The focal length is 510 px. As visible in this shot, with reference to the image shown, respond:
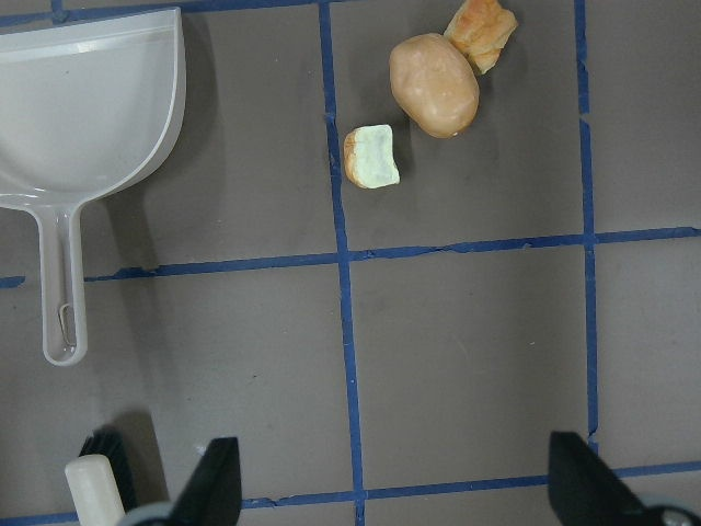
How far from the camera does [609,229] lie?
0.487m

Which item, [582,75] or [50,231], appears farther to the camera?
[582,75]

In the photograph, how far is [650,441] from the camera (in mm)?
509

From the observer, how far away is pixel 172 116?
43.8cm

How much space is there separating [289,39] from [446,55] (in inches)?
5.74

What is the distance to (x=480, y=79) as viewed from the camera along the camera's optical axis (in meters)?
0.470

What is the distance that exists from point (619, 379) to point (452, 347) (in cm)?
16.9

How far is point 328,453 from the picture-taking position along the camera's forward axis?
1.648ft

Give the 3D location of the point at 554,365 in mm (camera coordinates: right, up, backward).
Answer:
(198, -100, -499)

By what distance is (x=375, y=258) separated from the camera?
0.485 meters

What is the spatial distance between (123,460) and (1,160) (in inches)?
12.00

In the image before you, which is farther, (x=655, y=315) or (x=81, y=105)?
(x=655, y=315)

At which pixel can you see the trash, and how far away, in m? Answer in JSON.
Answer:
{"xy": [432, 84], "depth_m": 0.415}

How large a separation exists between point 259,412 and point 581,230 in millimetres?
356

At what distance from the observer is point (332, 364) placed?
494mm

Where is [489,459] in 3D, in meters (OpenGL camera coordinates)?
(0.135, -0.196, -0.506)

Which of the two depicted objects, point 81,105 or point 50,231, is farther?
point 81,105

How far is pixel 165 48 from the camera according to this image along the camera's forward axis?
459 millimetres
